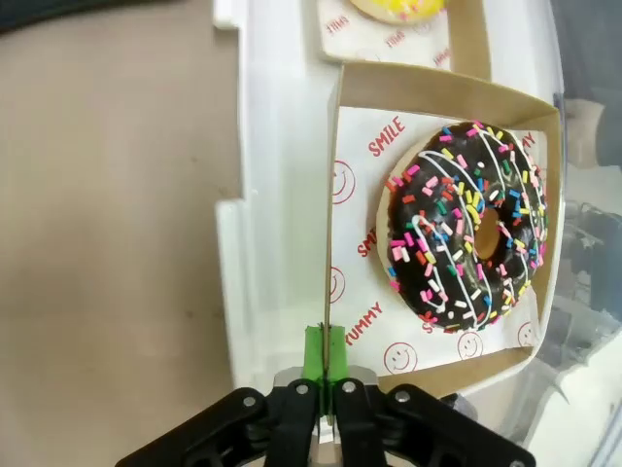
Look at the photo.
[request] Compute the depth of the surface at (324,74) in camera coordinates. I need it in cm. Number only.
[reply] 19.2
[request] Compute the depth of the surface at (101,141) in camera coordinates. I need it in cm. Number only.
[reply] 16.9
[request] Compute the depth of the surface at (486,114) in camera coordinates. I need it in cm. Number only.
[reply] 17.5
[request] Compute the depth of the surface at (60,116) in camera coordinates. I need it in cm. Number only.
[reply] 15.9
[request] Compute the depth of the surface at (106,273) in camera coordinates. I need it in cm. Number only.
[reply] 18.2
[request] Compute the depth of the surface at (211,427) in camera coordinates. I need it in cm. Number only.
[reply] 8.6
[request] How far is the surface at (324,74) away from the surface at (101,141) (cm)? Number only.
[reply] 13.3
